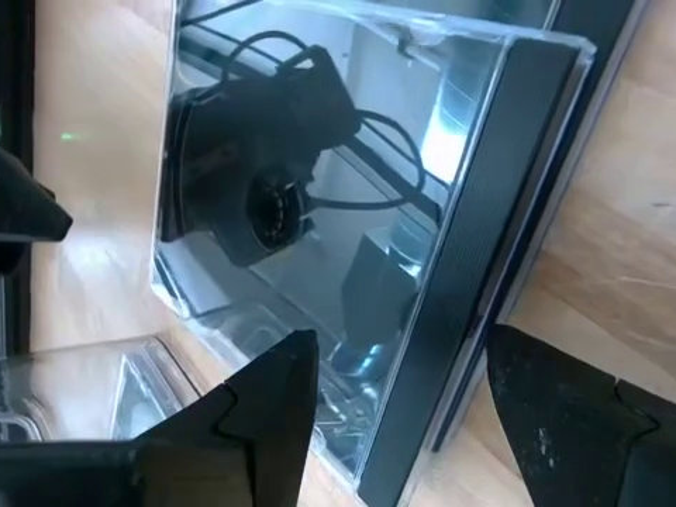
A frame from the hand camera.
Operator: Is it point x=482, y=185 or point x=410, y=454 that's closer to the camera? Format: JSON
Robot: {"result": "point x=482, y=185"}
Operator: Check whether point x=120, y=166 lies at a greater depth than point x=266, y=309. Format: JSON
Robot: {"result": true}
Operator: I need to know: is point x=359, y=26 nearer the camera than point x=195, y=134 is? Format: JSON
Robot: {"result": true}
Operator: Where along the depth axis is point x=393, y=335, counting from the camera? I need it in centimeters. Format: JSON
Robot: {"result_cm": 12.1}
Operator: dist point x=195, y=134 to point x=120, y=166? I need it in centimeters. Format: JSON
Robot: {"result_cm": 10.3}
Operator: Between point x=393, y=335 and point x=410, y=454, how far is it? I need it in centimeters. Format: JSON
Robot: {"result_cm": 3.3}
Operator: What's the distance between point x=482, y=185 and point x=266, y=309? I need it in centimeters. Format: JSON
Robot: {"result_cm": 8.7}
